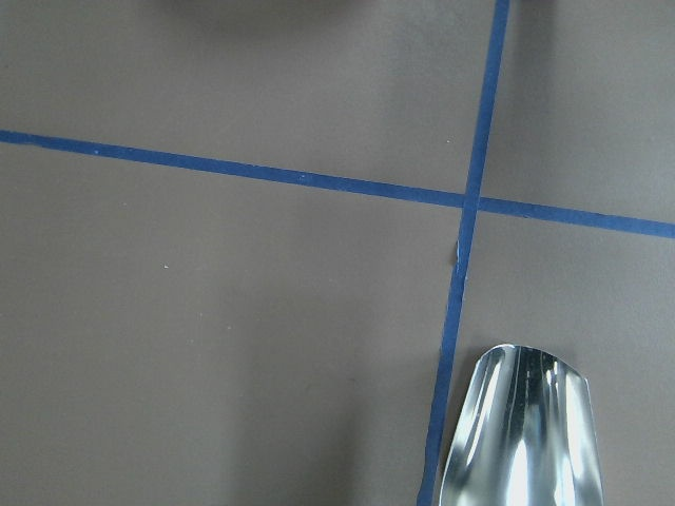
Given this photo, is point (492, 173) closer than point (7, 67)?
Yes

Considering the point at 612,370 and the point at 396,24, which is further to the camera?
the point at 396,24

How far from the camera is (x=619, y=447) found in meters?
0.330

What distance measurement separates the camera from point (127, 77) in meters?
0.381

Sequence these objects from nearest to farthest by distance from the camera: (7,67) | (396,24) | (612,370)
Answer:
(612,370) → (396,24) → (7,67)

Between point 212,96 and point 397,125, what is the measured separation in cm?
14.3

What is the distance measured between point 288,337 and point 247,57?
0.215 m

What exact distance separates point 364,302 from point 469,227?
92 mm

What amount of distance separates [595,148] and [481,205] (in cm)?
8.9

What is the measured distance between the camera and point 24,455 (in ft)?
1.203

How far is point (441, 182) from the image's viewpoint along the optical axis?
1.156 feet

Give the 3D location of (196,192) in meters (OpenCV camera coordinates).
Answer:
(-0.108, -0.045, 0.369)

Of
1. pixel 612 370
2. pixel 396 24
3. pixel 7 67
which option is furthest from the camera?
pixel 7 67

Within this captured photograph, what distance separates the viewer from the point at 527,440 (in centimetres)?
32.5

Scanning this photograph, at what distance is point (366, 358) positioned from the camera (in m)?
0.349

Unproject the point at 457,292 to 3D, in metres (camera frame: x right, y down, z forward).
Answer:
(0.084, 0.029, 0.346)

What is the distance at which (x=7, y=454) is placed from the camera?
0.368m

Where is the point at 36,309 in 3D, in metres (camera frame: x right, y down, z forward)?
(-0.233, 0.045, 0.375)

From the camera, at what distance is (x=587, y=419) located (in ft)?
1.065

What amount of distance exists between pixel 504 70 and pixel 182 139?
0.803 feet

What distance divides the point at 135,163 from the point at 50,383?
17.9cm

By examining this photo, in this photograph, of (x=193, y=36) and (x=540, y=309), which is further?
(x=193, y=36)

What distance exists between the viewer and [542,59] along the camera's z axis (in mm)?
352
